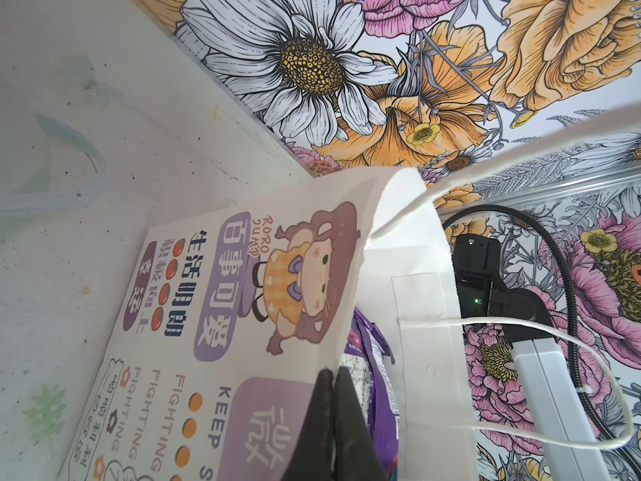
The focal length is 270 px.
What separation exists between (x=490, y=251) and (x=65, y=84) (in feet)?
1.794

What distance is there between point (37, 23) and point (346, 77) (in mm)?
352

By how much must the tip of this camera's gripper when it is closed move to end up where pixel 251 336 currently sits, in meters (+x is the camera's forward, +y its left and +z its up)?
(0.051, 0.040, 0.001)

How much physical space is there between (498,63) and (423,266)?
37.4 cm

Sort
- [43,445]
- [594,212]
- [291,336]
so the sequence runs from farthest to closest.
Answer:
[594,212] > [43,445] > [291,336]

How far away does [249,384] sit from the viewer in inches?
5.38

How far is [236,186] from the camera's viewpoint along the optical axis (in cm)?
41.3

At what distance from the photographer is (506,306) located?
0.361 metres

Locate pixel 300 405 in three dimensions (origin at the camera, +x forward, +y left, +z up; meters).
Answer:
(0.116, 0.008, -0.064)

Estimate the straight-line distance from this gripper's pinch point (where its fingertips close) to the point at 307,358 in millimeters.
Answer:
28

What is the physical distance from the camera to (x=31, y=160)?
9.01 inches

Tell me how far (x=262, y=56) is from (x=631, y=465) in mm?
938

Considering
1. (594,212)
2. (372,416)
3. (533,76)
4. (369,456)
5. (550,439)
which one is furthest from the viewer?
(594,212)

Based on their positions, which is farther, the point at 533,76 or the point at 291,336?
the point at 533,76

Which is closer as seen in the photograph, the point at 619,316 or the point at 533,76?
the point at 533,76

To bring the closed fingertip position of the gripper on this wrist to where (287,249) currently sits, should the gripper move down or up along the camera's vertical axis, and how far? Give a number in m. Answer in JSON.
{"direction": "up", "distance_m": 0.043}

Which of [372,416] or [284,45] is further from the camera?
[284,45]

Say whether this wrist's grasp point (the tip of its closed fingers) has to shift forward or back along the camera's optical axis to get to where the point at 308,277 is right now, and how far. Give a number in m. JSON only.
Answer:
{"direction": "forward", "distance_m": 0.041}

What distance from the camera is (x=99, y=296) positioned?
251 millimetres

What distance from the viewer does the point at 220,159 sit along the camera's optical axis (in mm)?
396

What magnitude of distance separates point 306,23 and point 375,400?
422 mm

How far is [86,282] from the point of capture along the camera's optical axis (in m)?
0.246

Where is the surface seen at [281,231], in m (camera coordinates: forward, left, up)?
(0.162, 0.023, 0.005)

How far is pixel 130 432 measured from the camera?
17.8 centimetres

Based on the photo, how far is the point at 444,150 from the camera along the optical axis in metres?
0.573

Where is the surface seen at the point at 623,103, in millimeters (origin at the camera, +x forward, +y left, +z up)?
(454, -552, 232)

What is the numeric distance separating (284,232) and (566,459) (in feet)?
1.391
